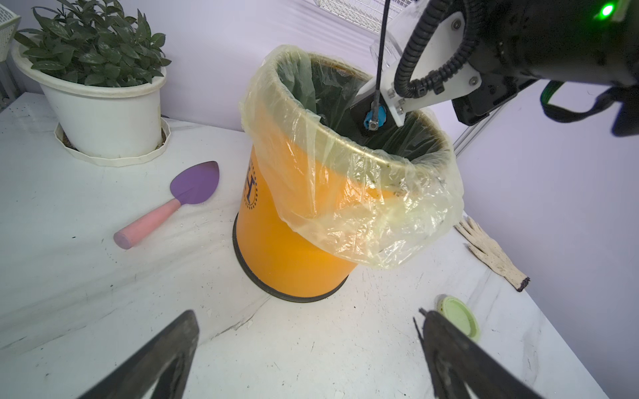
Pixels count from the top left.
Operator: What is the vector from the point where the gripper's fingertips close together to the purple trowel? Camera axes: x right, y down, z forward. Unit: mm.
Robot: -222, -71, 318
